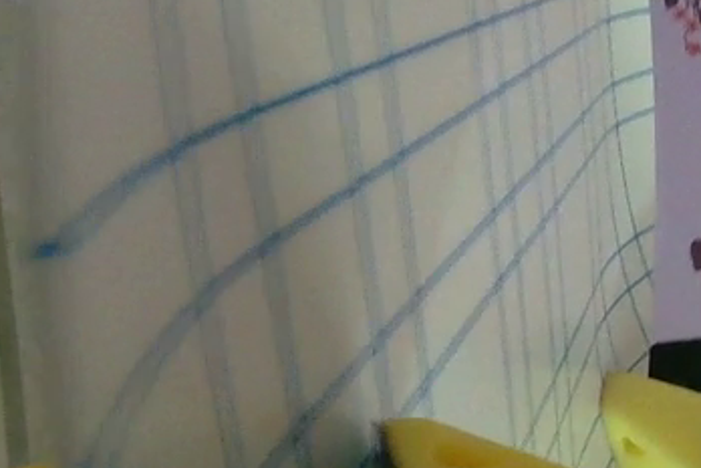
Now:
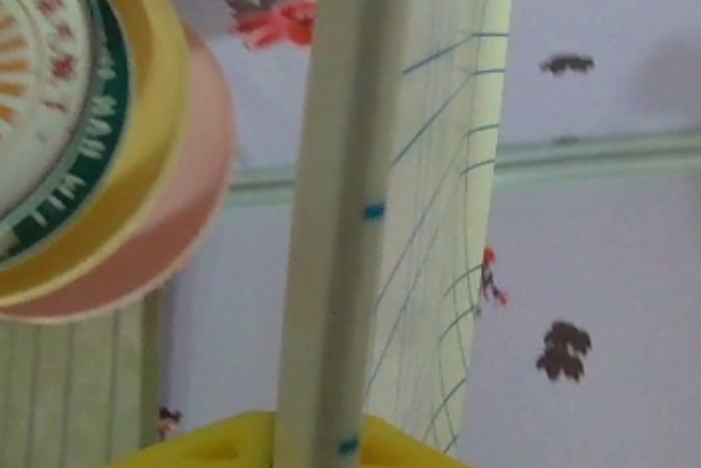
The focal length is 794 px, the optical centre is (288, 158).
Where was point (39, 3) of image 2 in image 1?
out of view
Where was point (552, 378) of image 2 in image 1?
hidden
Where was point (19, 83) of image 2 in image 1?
out of view
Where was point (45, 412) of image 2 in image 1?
out of view
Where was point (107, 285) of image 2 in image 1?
out of view
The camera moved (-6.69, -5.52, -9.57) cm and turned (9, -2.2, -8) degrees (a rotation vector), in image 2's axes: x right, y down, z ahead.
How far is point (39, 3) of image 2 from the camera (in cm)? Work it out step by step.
In image 1: out of view, so can't triangulate
Depth ≈ 35.7 cm
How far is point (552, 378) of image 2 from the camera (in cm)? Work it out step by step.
In image 1: hidden, so can't triangulate
Depth ≈ 73.6 cm
